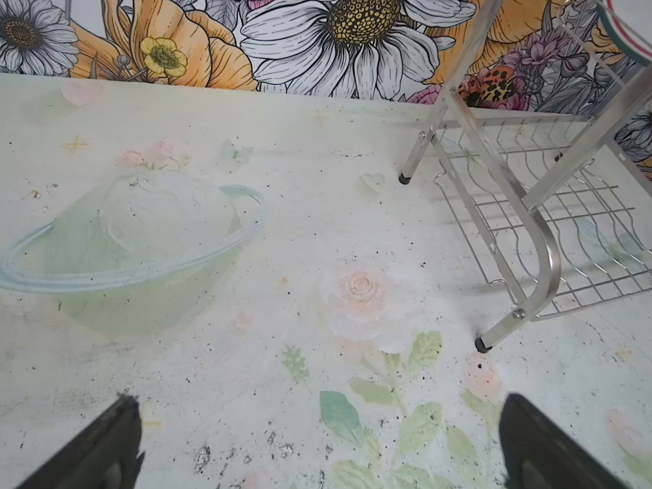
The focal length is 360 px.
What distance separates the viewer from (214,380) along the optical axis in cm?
34.6

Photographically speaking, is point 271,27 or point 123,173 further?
point 271,27

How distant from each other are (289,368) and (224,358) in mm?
63

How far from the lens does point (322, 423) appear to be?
1.149 feet

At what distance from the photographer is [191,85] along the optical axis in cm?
54.0

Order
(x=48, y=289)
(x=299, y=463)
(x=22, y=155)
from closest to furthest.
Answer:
(x=299, y=463)
(x=48, y=289)
(x=22, y=155)

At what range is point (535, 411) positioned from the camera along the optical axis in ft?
0.292

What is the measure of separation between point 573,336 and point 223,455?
409 millimetres

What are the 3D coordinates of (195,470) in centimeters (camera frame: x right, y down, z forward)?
(-10.6, 16.9, 31.3)

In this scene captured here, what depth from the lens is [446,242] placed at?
48.7cm

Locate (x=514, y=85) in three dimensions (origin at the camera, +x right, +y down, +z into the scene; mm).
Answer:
(347, -277, 655)

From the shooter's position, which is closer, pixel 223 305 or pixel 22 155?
pixel 223 305

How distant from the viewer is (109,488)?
0.085m

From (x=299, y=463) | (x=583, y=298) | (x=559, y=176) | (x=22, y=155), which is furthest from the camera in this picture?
(x=583, y=298)

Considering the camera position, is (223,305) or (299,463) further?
(223,305)

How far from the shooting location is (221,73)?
53.4 cm

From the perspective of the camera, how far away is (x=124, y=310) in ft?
1.171

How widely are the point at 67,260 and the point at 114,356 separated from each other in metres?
0.110

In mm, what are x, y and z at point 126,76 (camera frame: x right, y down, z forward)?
(-292, -231, 512)

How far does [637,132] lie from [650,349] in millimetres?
461

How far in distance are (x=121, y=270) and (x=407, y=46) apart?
491 mm

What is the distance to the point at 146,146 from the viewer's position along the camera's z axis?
0.463m

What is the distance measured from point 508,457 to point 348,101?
1.854ft
